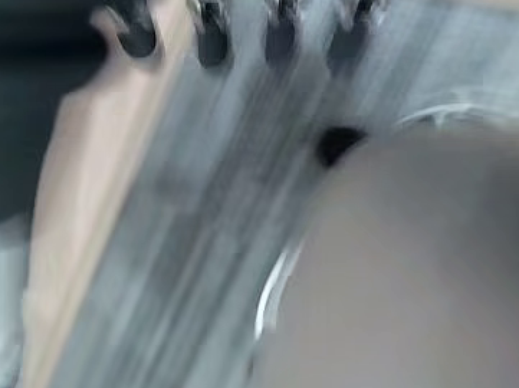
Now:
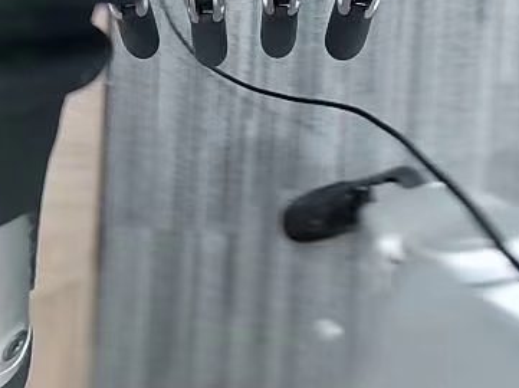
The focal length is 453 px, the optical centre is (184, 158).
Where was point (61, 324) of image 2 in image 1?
[70, 254]
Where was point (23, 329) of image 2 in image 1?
on the gripper
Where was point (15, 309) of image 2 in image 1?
on the gripper
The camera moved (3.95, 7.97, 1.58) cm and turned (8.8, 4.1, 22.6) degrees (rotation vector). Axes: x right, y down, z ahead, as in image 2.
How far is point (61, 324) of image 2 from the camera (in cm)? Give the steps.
Same point in image 1: (70, 254)
Lens distortion: small
With the camera's turn undone = (70, 254) rotated by (-8.8, -4.1, -22.6) degrees = (92, 377)
Shift in y = 377 - 324 = 53 px
Pixels from centre = 377 - 158 = 219 px
Depth = (focal length · move down - pixels from centre · move ahead) / shift = (453 · 7.97 - 219 · 1.58) / 53 = (3610.41 - 346.02) / 53 = 3264.39 / 53 = 61.6 cm
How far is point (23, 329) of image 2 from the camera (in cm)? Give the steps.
Same point in image 1: it moves with the camera, so can't triangulate
Estimated depth ≈ 8.3 cm
